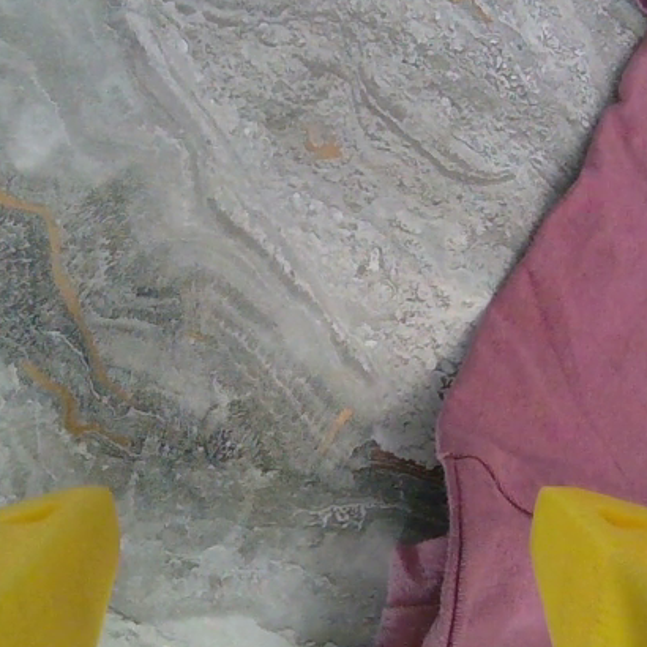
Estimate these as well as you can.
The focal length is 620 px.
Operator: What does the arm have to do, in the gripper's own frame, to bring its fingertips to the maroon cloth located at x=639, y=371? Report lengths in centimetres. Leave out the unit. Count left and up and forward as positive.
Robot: (-8.6, -2.1, 7.4)
